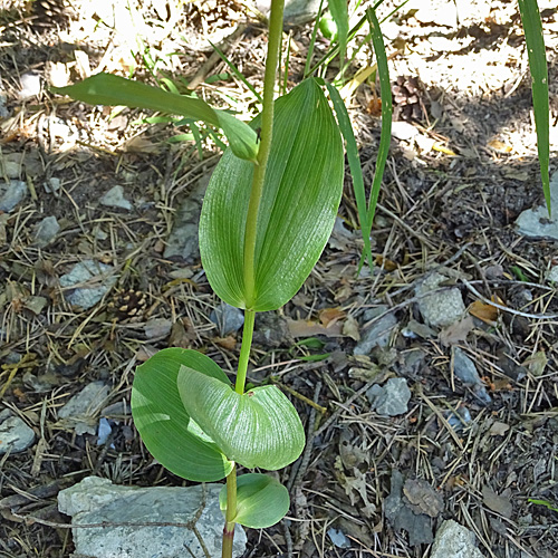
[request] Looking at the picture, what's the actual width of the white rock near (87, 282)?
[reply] approx. 2.7 centimeters
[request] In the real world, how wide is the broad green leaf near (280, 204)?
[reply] approx. 6.1 centimeters
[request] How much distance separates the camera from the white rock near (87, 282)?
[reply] approx. 53.8 centimeters
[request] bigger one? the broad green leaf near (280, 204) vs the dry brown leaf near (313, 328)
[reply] the broad green leaf
